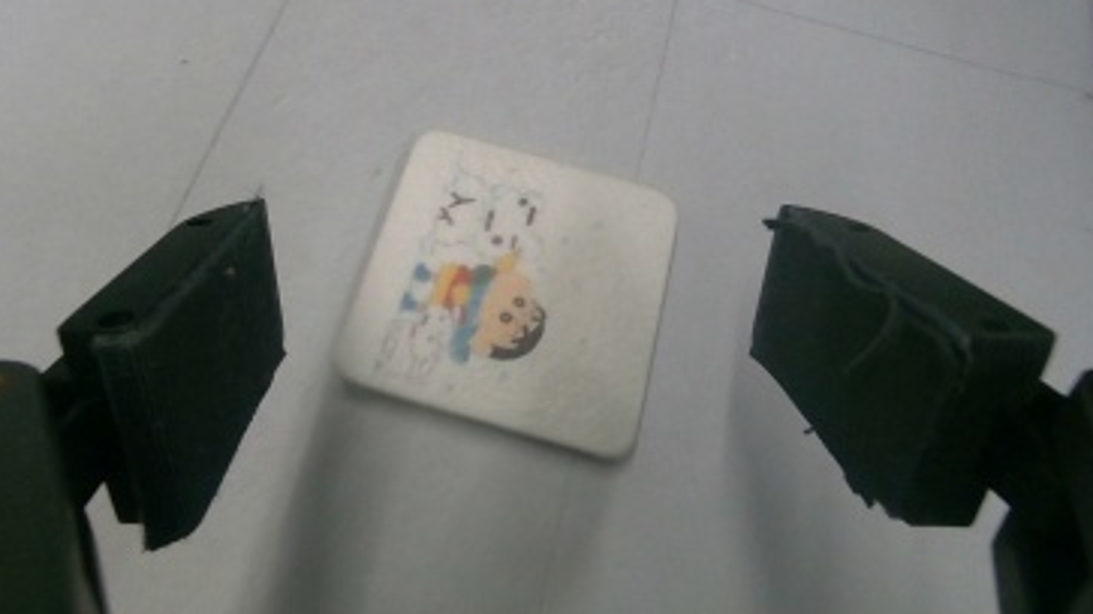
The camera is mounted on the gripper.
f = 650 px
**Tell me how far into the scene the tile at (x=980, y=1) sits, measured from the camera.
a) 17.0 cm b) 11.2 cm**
a

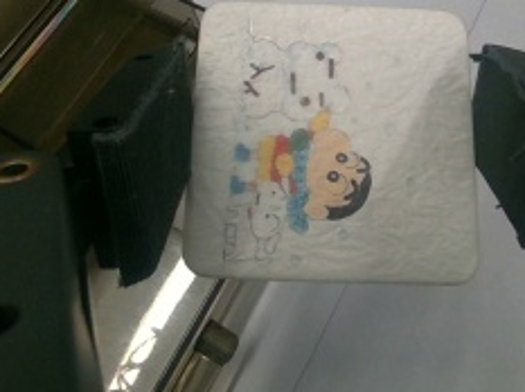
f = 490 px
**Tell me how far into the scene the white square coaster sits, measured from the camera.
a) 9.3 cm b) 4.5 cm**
a

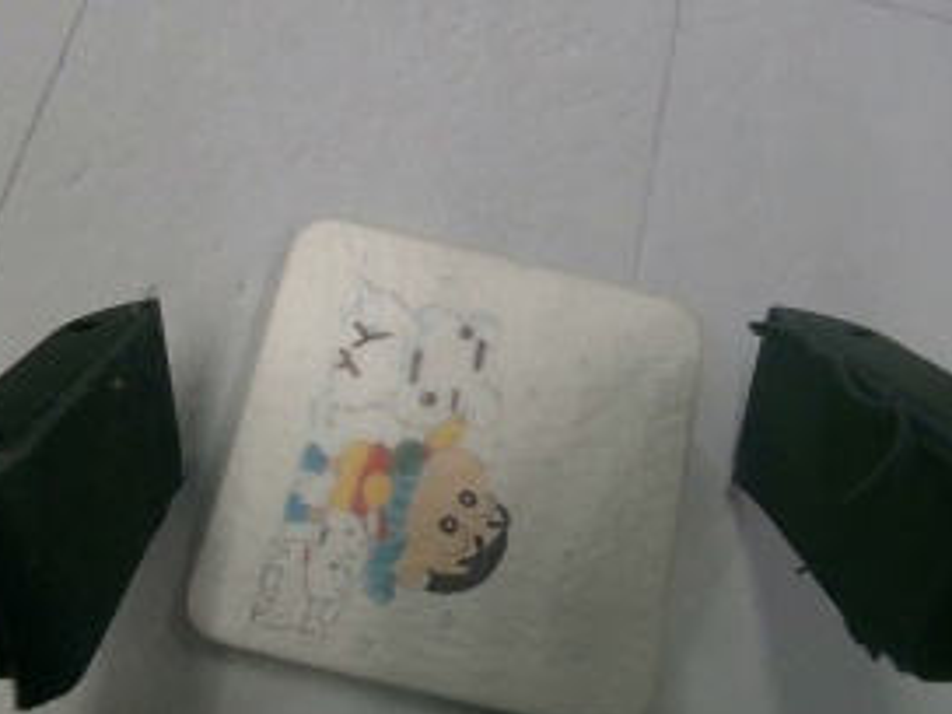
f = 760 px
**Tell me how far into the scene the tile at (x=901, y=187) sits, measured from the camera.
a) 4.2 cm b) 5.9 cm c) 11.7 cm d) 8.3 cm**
c

